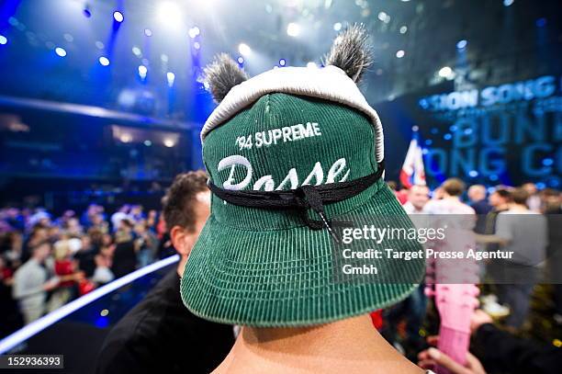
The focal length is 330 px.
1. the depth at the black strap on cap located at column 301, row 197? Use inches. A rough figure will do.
10
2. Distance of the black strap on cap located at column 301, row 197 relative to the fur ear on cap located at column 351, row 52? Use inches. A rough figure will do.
6
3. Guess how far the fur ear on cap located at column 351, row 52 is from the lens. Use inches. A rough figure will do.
12
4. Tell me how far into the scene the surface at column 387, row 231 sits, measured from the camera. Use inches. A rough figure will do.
10
